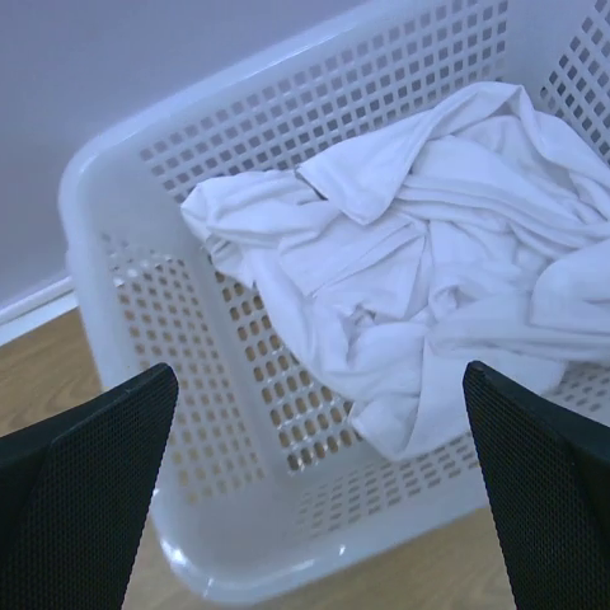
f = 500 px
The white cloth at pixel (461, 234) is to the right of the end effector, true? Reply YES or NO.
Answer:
YES.
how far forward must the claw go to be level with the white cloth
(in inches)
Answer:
6.5 in.
